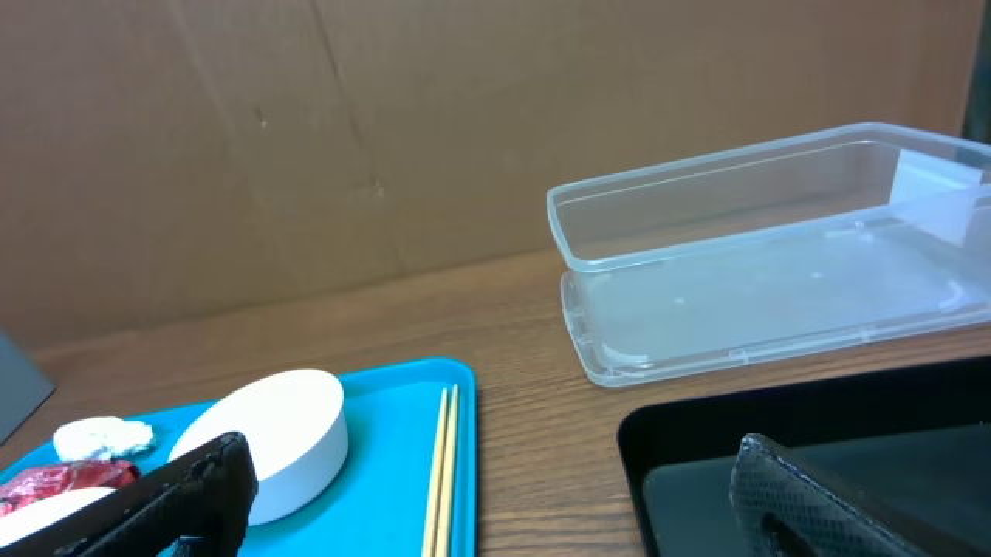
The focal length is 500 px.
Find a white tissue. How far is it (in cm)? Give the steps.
Pixel: (104, 438)
Endpoints: (53, 440), (152, 435)
Apparent span = √((152 − 53)² + (440 − 435)²) = 99 px
Actual span ≈ 8.6 cm
Depth = focal length × actual span ÷ apparent span = 500 × 8.6 ÷ 99 = 43.4 cm
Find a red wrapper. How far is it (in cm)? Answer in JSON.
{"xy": [39, 481], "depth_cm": 38.1}
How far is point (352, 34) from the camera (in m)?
0.520
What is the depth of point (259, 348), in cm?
56.0
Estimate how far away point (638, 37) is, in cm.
52.1
